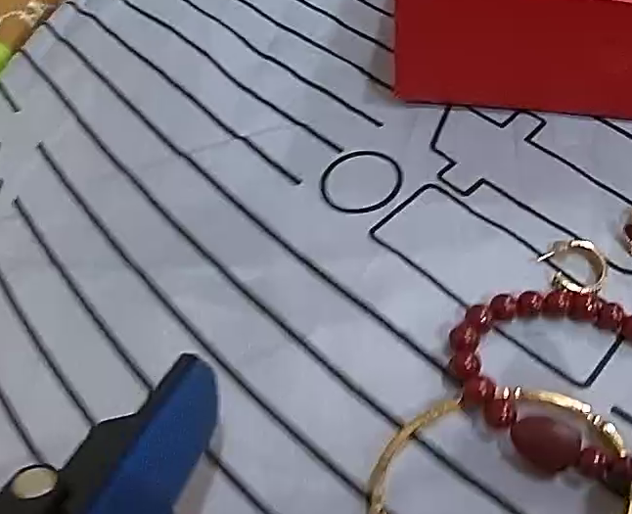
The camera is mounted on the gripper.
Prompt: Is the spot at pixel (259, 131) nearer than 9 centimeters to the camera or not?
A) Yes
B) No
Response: B

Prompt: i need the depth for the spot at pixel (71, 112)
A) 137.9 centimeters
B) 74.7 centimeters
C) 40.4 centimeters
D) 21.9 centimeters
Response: D

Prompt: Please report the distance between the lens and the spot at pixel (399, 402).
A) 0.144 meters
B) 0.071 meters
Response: A

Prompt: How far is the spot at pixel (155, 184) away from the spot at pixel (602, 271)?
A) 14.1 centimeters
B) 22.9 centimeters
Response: A

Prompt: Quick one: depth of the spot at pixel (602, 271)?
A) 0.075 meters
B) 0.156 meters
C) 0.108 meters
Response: B

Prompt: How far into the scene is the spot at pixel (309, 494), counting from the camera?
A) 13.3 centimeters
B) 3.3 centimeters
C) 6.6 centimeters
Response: A

